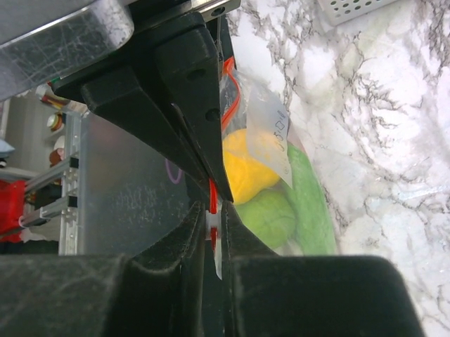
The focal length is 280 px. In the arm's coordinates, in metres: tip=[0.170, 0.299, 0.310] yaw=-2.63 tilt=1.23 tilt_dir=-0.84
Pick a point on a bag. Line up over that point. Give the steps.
Bag: pixel (280, 203)
Spot straight below the gripper: (308, 228)
Error right in the picture ~ -0.020 m
Error up in the picture ~ 0.026 m
Picture right, in the arm's axes = (cos(yaw), sin(yaw)) = (cos(-2.63), sin(-2.63)) = (-0.872, -0.490)
Picture up, in the arm's axes = (-sin(yaw), cos(yaw)) = (0.490, -0.872)
Move = error right * picture right + error up * picture up = -0.020 * (-0.872, -0.490) + 0.026 * (0.490, -0.872) = (0.030, -0.013) m
New position = tip + move = (0.170, 0.299) + (0.030, -0.013) = (0.200, 0.286) m
Length of the move = sqrt(0.030**2 + (-0.013)**2) = 0.033 m
Lined up to begin with (within 0.02 m)? 0.033 >= 0.02, so no
